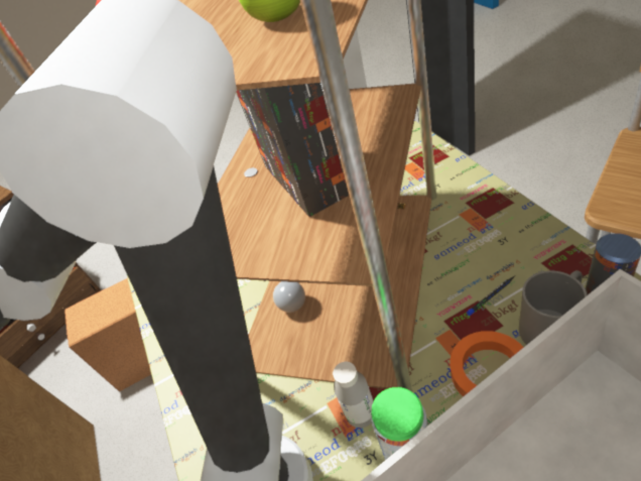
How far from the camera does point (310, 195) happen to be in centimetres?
61.2

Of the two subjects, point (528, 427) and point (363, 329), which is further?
point (363, 329)

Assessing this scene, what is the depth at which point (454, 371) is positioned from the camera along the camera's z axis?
2.248 ft

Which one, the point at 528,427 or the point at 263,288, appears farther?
the point at 263,288

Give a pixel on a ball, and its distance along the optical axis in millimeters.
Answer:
[289,296], 812 millimeters

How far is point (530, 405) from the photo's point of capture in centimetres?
64.1

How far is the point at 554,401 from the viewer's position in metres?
0.65

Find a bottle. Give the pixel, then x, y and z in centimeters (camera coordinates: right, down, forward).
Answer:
(353, 394), at (4.2, 20.0, 62.3)

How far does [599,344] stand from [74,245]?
66.4 cm

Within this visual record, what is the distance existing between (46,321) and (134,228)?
6.320 ft

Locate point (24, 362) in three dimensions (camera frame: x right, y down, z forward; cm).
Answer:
(-118.7, 49.0, 193.2)

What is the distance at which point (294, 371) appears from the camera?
0.77m

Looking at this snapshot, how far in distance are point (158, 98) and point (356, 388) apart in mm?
505

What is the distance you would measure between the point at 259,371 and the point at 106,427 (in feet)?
3.75

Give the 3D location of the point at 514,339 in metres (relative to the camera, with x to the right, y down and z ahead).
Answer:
(0.281, 0.143, 0.698)

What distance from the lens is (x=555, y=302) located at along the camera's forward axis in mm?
720

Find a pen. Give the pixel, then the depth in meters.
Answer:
[489,296], 0.776 meters

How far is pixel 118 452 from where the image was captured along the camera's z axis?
1.56 meters

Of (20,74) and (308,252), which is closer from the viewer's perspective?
(20,74)

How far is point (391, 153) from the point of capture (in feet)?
2.25

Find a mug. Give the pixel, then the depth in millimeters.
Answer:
[548, 301], 724 millimeters
